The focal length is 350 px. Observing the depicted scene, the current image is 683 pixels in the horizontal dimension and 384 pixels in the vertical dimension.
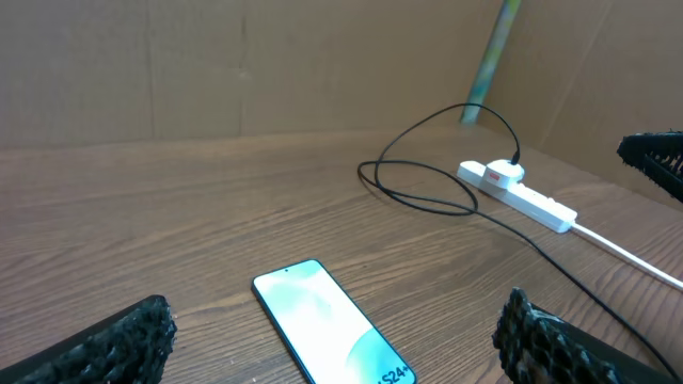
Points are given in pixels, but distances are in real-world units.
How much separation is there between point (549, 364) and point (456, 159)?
0.71 m

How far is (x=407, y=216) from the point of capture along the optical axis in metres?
0.50

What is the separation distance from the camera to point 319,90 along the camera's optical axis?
0.70 metres

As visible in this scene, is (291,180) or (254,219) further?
(291,180)

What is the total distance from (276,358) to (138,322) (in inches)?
8.56

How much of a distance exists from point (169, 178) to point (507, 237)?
0.48 m

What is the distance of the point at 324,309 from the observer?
313mm

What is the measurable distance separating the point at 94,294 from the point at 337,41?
0.58 meters

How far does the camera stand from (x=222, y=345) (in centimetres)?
27.4

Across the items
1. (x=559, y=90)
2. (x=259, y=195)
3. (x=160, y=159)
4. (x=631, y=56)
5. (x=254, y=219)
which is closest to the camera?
(x=254, y=219)

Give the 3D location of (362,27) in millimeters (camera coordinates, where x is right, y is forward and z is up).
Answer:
(41, 696, 334)

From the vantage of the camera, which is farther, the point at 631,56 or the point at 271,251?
the point at 631,56

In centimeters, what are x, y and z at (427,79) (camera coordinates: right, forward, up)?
(21.4, 86.7, 28.4)

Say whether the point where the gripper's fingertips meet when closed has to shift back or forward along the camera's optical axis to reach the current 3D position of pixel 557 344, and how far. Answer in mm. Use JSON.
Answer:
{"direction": "back", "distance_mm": 21}

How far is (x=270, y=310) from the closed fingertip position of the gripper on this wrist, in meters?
0.23

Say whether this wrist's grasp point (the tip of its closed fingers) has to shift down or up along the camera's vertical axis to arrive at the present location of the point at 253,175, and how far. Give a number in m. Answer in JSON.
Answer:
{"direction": "up", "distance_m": 0.060}

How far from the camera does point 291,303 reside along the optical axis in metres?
0.31

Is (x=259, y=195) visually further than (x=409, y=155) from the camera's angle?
No

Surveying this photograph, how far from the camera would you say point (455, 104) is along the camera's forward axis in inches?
38.12

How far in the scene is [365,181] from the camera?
1.874 feet

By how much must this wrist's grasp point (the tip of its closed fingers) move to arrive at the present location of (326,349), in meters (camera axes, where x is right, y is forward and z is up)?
(-0.012, 0.184, -0.093)

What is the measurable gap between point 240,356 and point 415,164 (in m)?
0.50

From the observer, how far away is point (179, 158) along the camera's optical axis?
0.53 meters

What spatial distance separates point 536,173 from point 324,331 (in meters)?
0.66

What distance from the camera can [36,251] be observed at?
12.68 inches

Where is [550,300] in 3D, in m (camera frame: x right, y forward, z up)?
(0.238, 0.394, -0.123)

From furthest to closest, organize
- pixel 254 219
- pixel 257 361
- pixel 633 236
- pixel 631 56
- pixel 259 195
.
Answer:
1. pixel 631 56
2. pixel 633 236
3. pixel 259 195
4. pixel 254 219
5. pixel 257 361
